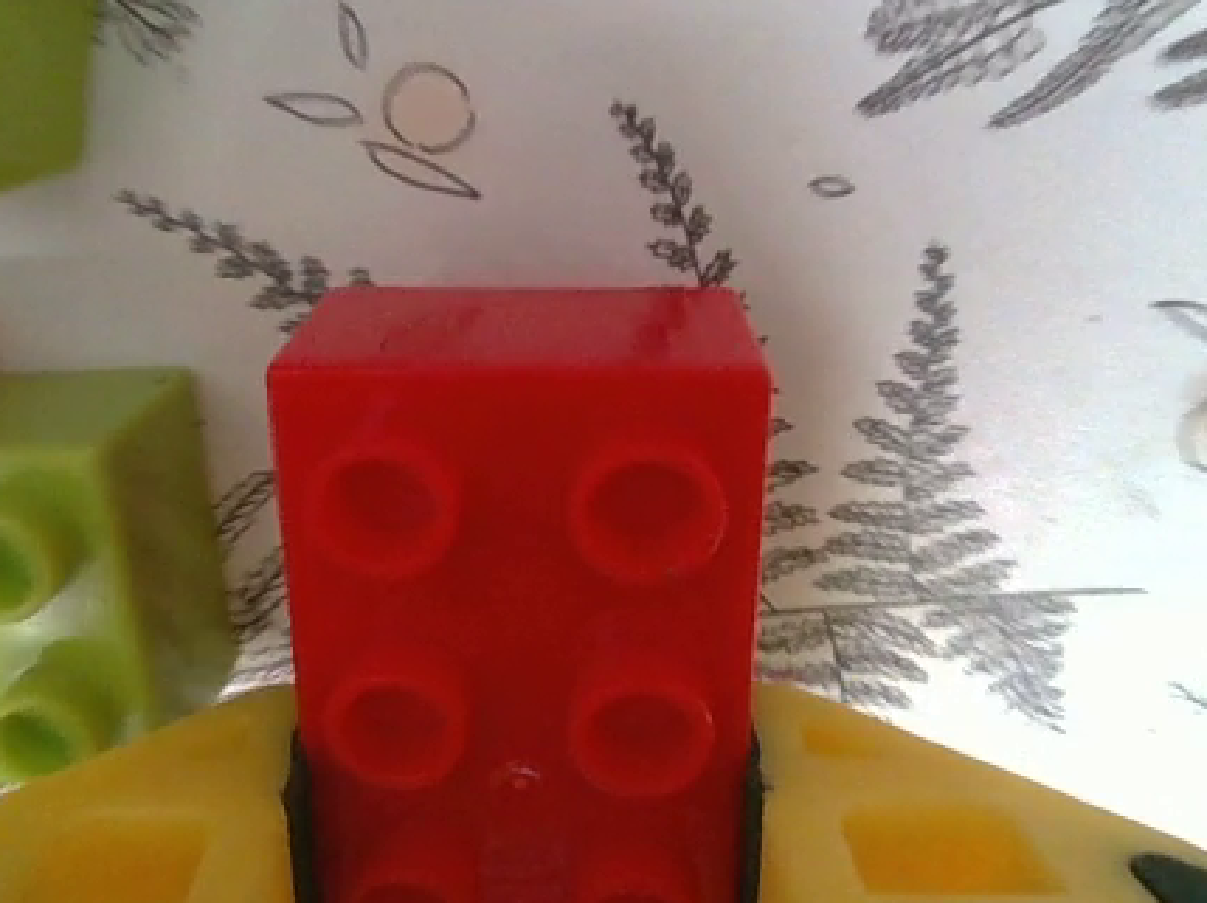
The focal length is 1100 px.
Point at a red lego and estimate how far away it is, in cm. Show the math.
Pixel: (521, 597)
Opposite edges: (294, 652), (752, 652)
Apparent size = 752 - 294 = 458 px
Actual size ≈ 3.2 cm
Distance from the camera = focal length · actual size / apparent size = 1100 · 3.2 / 458 = 7.7 cm
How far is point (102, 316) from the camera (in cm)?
10.0
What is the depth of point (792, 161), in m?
0.089
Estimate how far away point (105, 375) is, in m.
0.100
